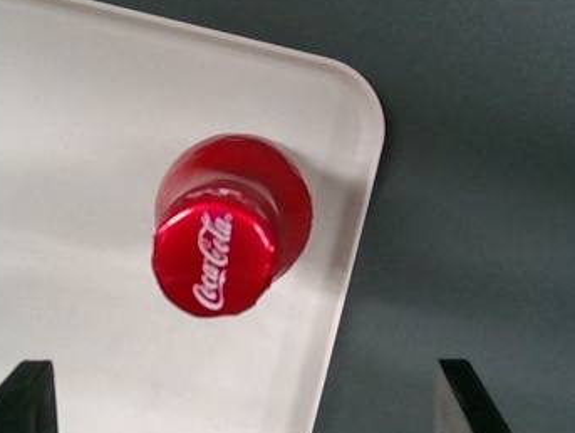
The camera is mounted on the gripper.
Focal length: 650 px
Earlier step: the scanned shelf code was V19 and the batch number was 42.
Q1. whats closer to the camera the spot at (x=235, y=237) or the spot at (x=118, y=195)
Reply in plain English.
A1. The spot at (x=235, y=237) is in front.

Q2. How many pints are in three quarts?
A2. Six pints

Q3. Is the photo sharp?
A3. It's a little soft and grainy, but the main shapes are clear.

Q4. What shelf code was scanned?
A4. The scanned shelf code was V19.

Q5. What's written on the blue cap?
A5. The cap is red, not blue, and it says Coca-Cola.

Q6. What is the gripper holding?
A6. Nothing; its jaws are open and empty.

Q7. Is the tiny red coke bottle at (x=232, y=232) nearer the camera than the spot at (x=389, y=131) is? Yes or no?
A7. yes

